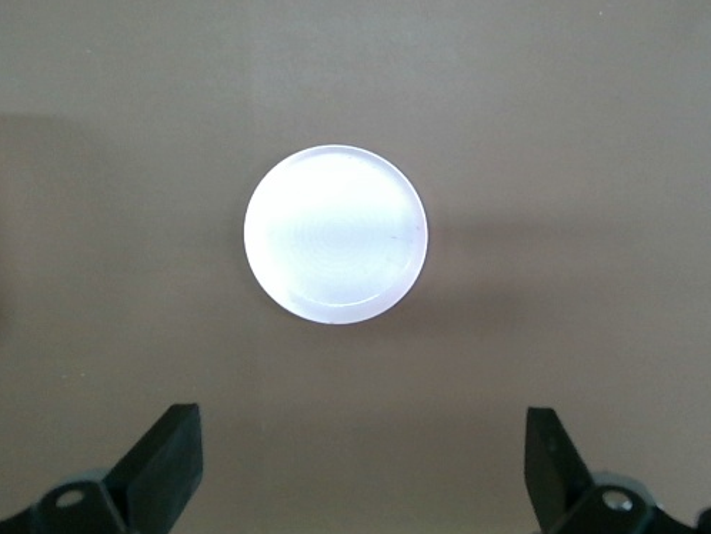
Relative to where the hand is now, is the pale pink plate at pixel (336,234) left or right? left
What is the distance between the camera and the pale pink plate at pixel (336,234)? 57.5 cm
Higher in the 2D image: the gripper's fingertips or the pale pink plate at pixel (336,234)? the pale pink plate at pixel (336,234)
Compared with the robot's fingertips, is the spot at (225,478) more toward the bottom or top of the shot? bottom
